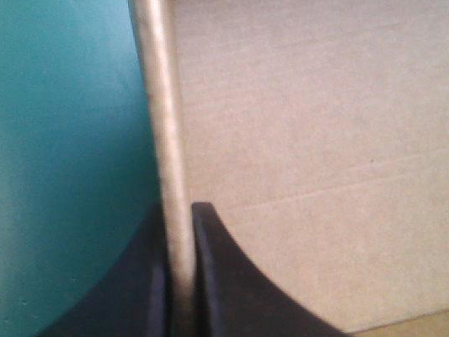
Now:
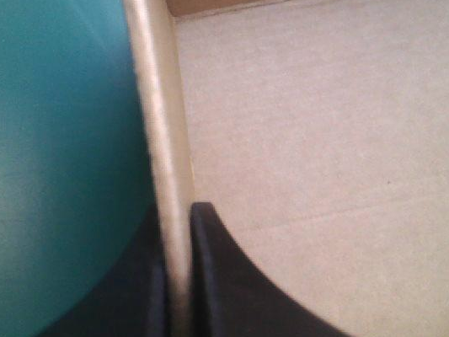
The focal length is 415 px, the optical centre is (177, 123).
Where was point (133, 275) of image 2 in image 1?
on the gripper
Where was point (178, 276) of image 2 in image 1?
moved
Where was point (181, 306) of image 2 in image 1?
moved
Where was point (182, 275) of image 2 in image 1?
moved
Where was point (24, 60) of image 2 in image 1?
[50, 59]
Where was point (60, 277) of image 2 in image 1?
[71, 226]
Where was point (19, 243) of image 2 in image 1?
[41, 198]
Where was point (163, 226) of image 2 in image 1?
moved
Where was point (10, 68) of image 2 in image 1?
[39, 65]
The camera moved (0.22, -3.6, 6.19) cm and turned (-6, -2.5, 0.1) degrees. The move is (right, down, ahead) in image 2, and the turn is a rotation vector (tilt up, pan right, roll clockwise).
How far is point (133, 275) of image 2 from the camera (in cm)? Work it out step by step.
Match in image 1: it moves with the camera, so can't triangulate
Depth ≈ 8.0 cm
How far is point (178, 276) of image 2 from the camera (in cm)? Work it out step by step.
Match in image 1: it moved, so can't triangulate
Depth ≈ 8.9 cm
